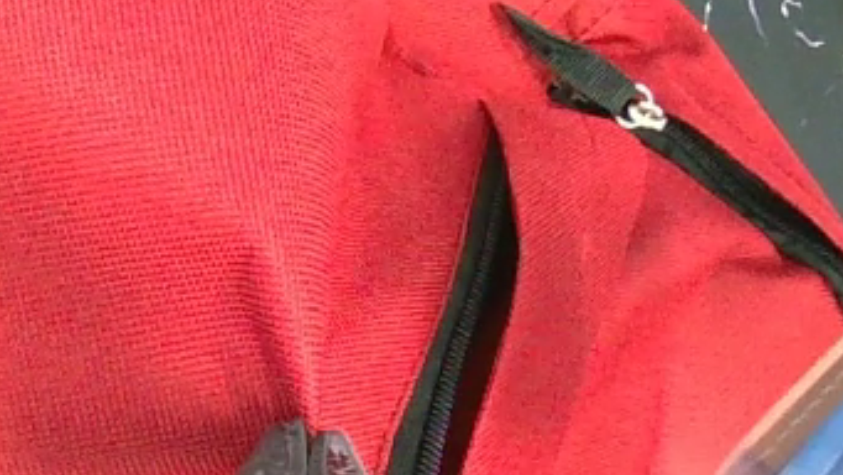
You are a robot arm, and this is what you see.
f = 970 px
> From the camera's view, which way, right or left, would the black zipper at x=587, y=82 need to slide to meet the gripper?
left
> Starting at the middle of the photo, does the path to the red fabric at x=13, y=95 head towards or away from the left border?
towards
